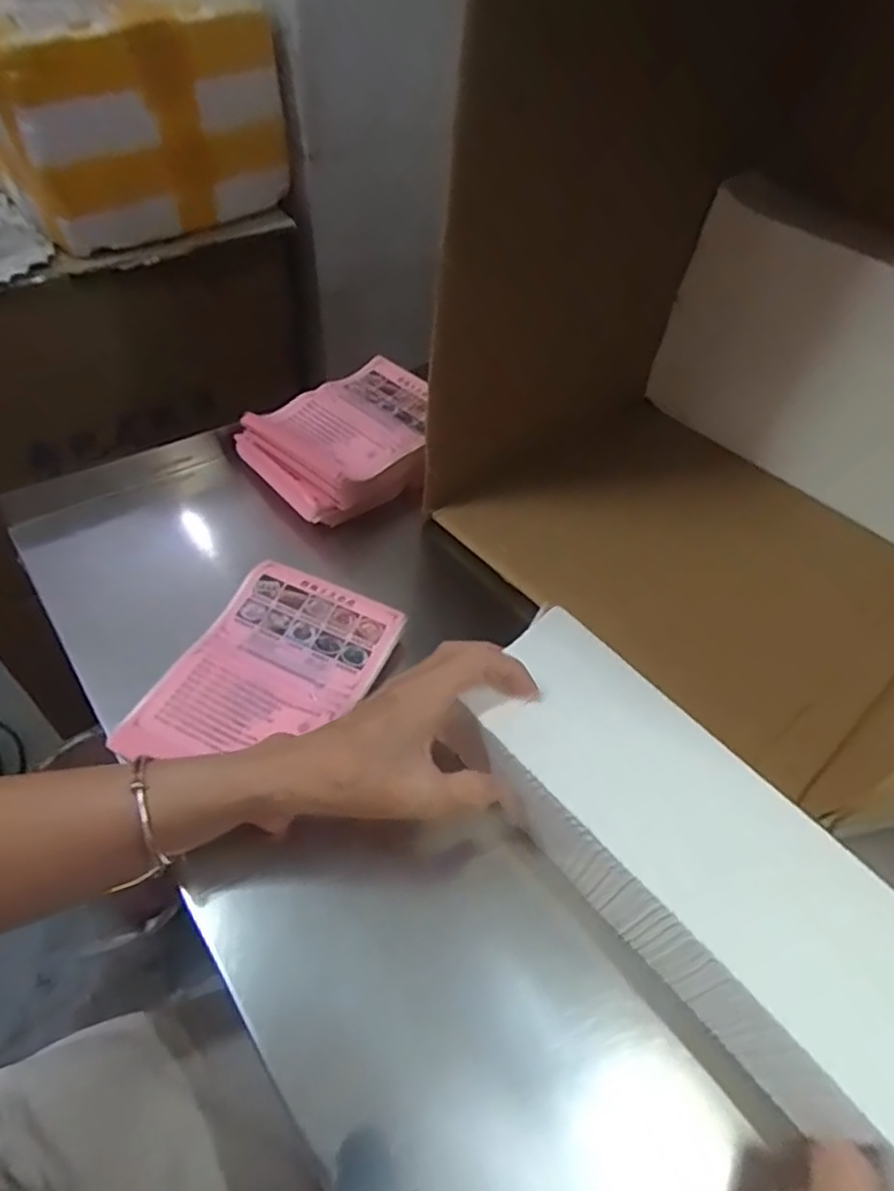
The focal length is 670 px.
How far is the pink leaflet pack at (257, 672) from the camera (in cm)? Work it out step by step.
Edges: (292, 567), (127, 760)
Real size ≈ 17.3 cm
Size in pixels = sqrt((292 - 127)^2 + (760 - 567)^2) = 254 px
Depth = focal length * real size / size in pixels = 670 * 17.3 / 254 = 45.6 cm
